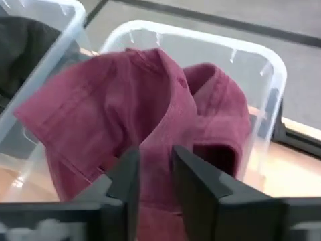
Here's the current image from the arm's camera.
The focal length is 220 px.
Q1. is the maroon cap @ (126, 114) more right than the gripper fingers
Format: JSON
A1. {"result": false}

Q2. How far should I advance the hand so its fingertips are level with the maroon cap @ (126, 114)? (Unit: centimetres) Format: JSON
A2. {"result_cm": 8}

